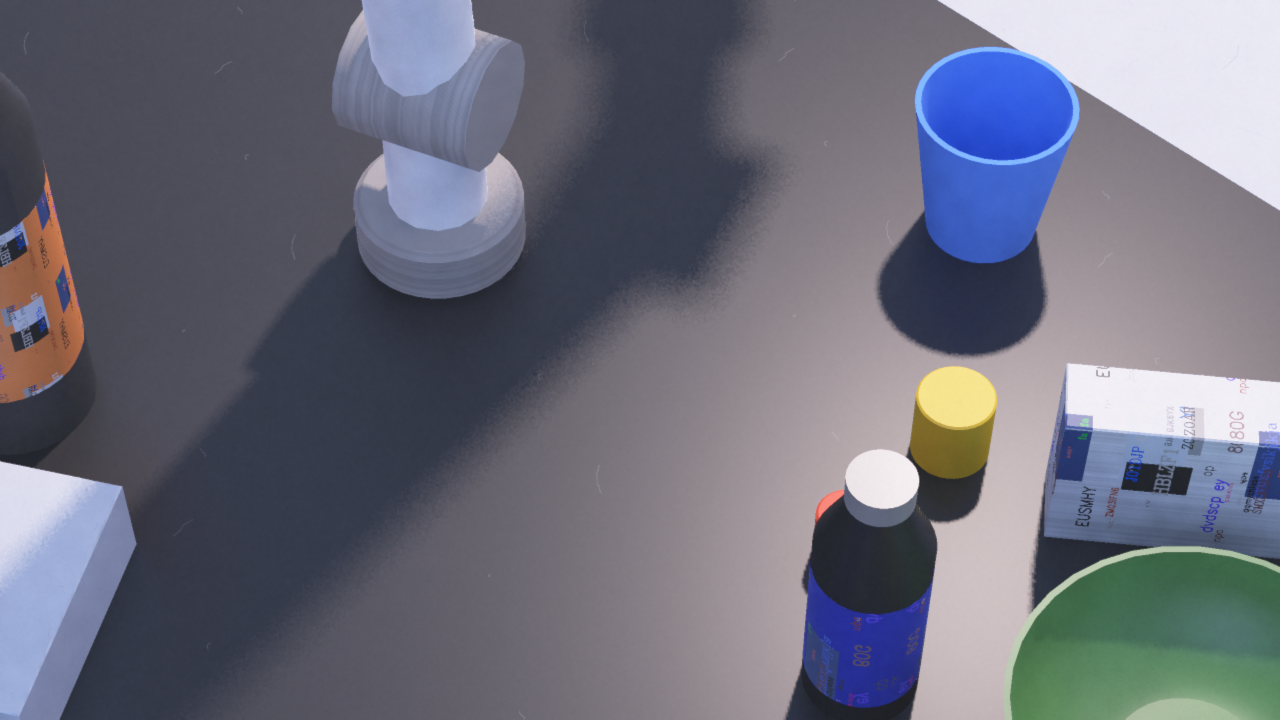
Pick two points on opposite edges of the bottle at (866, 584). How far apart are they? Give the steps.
Real size ≈ 5.2 cm
Endpoints: (809, 579), (931, 591)
Size in the image = √((931 − 809)² + (591 − 579)²) = 123 px
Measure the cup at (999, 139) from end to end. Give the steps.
Real size ≈ 10.6 cm
Endpoints: (991, 47), (1010, 257)
Size in the image = √((1010 − 991)² + (257 − 47)²) = 211 px
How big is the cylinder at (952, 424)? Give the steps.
Real size ≈ 5.3 cm
Endpoints: (945, 477), (961, 367)
Size in the image = √((961 − 945)² + (477 − 367)²) = 111 px
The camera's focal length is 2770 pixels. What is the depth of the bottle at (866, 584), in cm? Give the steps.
Depth = focal length × real size / size in the image = 2770 × 5.2 / 123 = 117.1 cm
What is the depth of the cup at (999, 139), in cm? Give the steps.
Depth = focal length × real size / size in the image = 2770 × 10.6 / 211 = 139.2 cm
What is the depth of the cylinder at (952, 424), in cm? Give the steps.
Depth = focal length × real size / size in the image = 2770 × 5.3 / 111 = 132.3 cm
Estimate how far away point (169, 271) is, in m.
1.401
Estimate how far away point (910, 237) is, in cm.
141.6
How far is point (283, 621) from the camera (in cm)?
126.8
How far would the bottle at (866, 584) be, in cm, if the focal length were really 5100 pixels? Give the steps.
Depth = focal length × real size / size in the image = 5100 × 5.2 / 123 = 215.6 cm
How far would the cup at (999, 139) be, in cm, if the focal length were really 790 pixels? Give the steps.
Depth = focal length × real size / size in the image = 790 × 10.6 / 211 = 39.7 cm
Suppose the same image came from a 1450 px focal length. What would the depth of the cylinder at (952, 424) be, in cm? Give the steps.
Depth = focal length × real size / size in the image = 1450 × 5.3 / 111 = 69.2 cm
